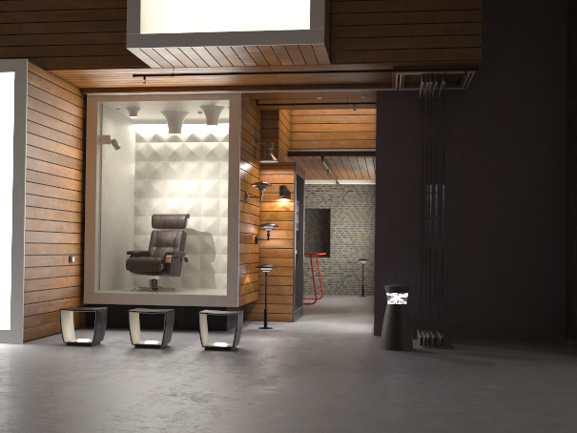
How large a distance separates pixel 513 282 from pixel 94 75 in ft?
18.3

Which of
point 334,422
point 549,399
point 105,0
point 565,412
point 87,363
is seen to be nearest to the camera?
point 334,422

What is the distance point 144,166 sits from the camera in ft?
40.8

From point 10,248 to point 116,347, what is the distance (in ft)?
5.28

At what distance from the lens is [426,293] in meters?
9.22

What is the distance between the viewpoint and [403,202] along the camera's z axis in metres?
10.5

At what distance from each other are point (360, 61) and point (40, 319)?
4.58m

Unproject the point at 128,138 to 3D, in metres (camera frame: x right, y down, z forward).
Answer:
(-2.31, -1.12, 12.11)

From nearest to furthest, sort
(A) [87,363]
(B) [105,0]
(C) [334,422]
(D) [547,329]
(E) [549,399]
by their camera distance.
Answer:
(C) [334,422]
(E) [549,399]
(A) [87,363]
(B) [105,0]
(D) [547,329]

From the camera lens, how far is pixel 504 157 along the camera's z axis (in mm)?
10342

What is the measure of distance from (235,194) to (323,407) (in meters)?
5.24

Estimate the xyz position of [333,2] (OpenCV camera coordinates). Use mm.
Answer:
(483, -2320, 9232)

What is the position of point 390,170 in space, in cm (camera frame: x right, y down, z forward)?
(126, -57, 1050)

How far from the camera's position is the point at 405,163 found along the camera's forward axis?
1048 cm

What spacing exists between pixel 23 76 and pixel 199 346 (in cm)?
349

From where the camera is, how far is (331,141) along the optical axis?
44.6ft

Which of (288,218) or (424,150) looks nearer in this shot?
(424,150)

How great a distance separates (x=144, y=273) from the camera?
1166cm

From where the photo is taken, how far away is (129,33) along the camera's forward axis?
8.52 m

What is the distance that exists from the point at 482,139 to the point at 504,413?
213 inches

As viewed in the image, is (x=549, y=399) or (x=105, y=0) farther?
(x=105, y=0)

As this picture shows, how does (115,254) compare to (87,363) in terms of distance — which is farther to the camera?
(115,254)

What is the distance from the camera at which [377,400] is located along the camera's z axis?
5.96 metres
